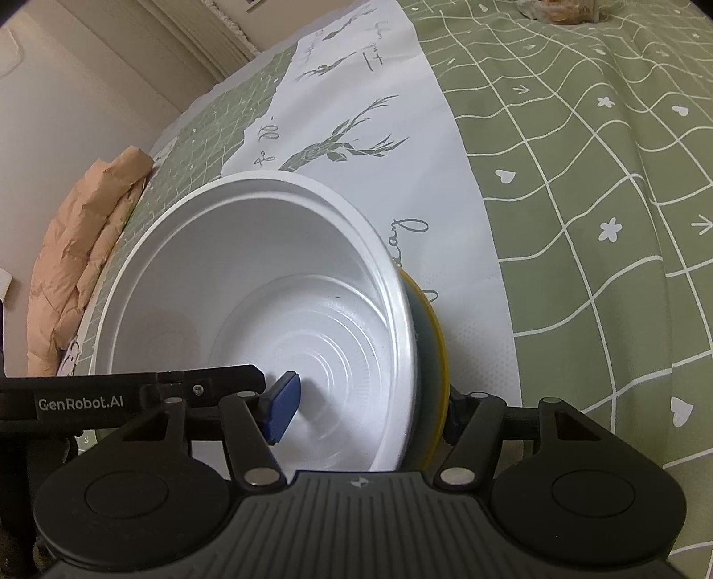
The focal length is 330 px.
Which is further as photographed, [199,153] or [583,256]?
[199,153]

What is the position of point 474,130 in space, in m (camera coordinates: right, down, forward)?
(0.092, -0.139, 0.234)

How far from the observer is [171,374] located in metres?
0.10

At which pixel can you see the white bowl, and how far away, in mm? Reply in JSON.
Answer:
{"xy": [338, 386], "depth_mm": 137}

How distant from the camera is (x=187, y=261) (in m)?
0.13

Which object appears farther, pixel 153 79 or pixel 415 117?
pixel 153 79

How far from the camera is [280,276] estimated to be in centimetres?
14.5

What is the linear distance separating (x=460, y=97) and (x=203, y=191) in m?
0.26

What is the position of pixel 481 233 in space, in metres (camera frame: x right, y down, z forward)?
(0.075, -0.042, 0.194)

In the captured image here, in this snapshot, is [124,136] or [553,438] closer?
[553,438]

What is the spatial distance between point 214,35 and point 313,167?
2.11 m

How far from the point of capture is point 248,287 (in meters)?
0.15

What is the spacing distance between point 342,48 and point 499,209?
0.54m

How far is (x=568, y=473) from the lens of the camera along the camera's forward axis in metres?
0.05

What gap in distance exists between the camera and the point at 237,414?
8.3 centimetres

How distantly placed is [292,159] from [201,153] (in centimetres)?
40.6

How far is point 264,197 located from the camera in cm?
11.2

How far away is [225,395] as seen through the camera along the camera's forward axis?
121mm
